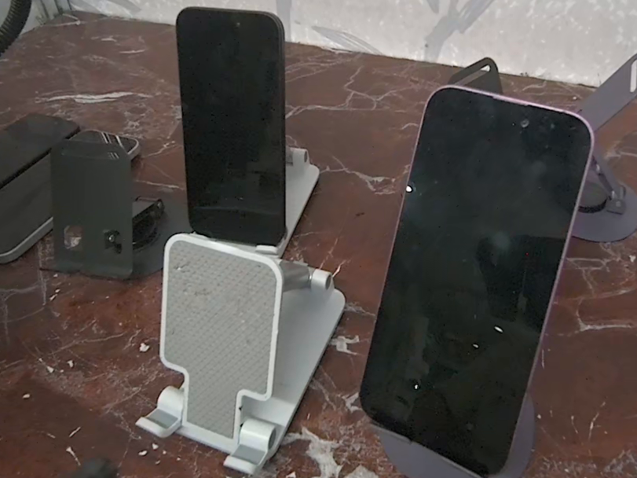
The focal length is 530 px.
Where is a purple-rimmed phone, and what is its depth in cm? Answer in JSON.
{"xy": [473, 275], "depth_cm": 22.2}
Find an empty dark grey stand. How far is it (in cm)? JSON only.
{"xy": [89, 211], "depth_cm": 34.7}
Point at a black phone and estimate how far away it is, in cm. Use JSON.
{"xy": [230, 130], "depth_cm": 34.9}
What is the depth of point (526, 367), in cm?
21.4
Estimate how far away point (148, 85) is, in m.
0.588
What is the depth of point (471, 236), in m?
0.222
